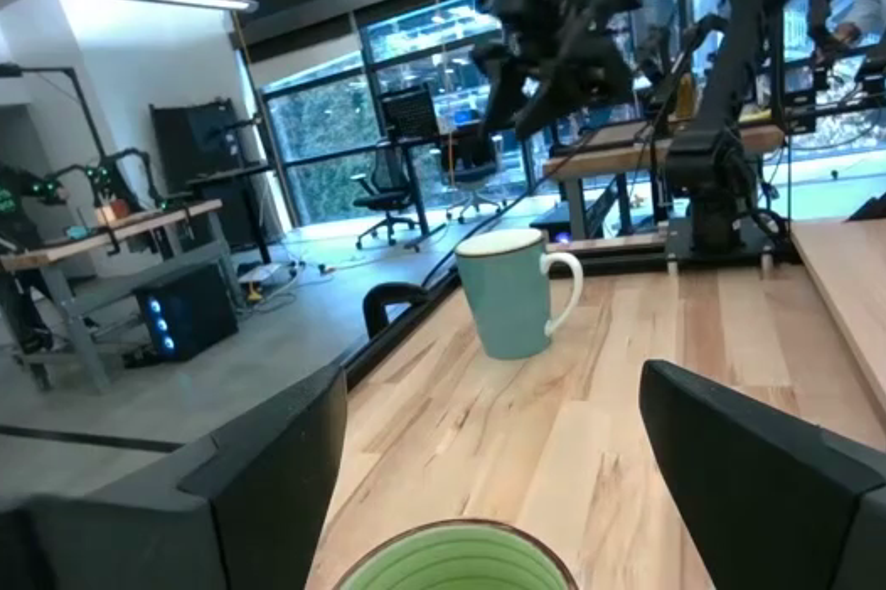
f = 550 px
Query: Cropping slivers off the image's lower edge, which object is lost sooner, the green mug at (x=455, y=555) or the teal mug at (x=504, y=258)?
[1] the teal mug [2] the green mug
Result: [2]
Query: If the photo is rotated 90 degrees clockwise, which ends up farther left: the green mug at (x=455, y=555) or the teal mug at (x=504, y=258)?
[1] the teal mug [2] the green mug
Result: [2]
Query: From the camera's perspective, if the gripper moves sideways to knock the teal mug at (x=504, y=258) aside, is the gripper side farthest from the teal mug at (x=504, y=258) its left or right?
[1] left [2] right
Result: [1]
